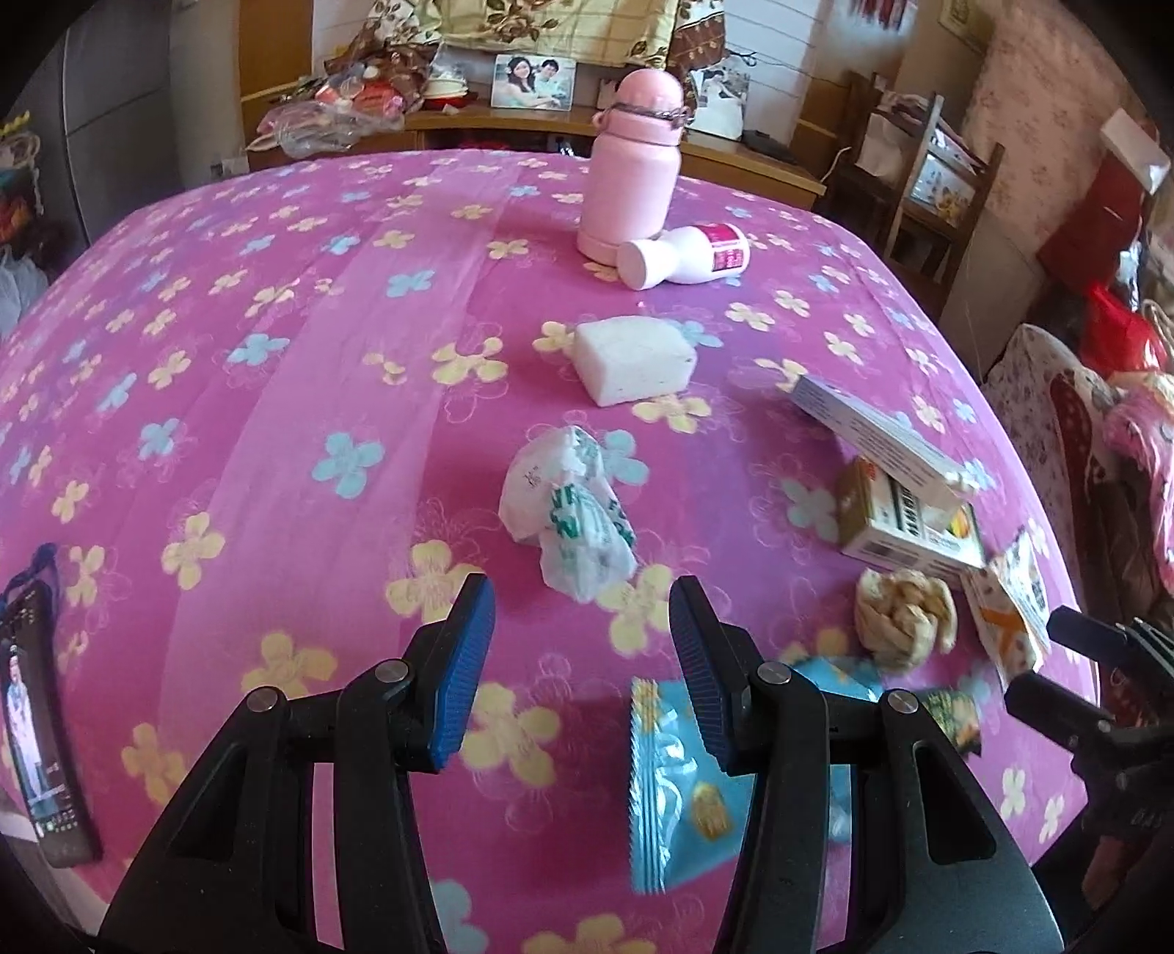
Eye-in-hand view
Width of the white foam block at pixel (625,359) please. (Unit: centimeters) I'd say 6.5cm.
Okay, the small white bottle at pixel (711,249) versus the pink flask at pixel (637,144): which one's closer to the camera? Looks like the pink flask.
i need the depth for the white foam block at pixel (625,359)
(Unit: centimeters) 22.3cm or so.
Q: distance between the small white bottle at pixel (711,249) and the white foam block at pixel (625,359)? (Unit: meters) ~0.163m
